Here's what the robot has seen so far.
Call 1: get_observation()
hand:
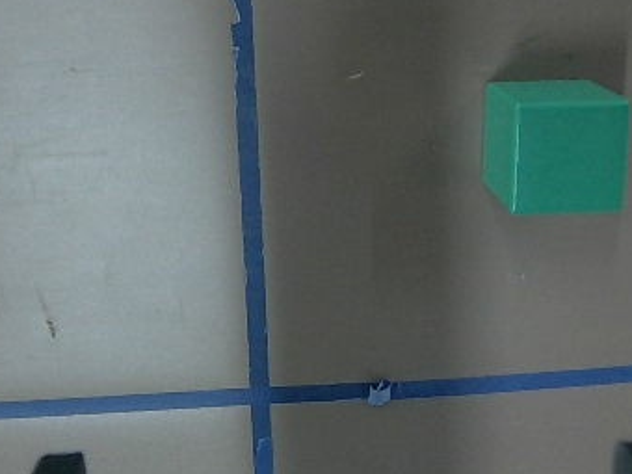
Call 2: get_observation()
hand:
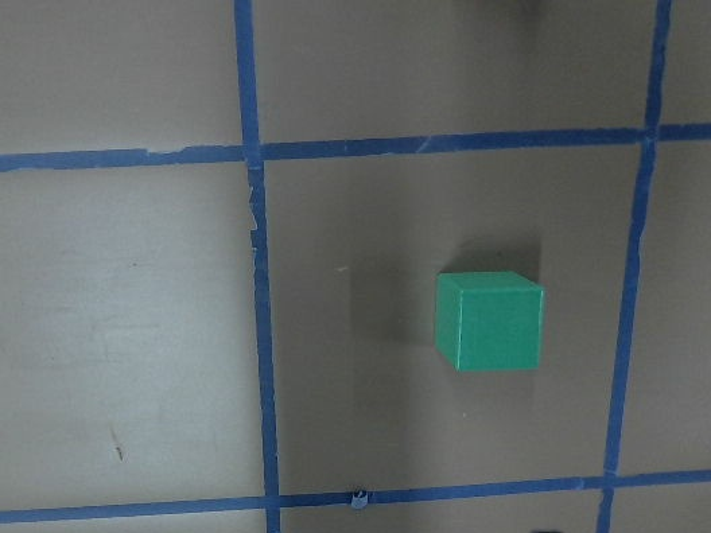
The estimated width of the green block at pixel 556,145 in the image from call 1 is 63 mm.
